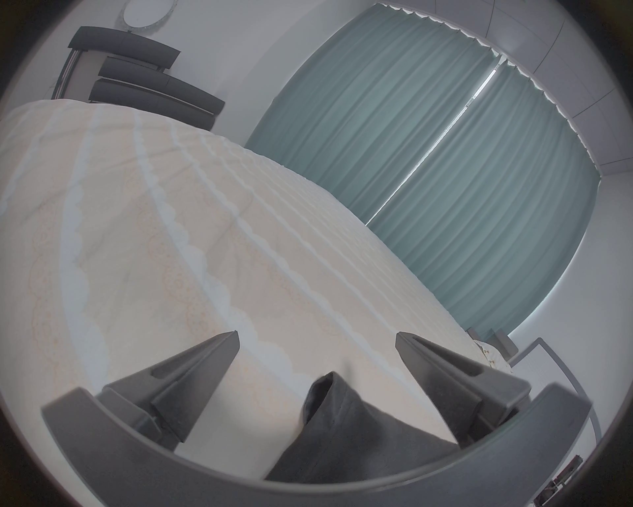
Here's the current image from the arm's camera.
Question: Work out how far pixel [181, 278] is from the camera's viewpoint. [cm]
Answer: 8.5 cm.

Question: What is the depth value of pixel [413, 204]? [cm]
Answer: 117.6 cm.

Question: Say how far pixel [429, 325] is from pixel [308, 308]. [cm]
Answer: 38.2 cm.

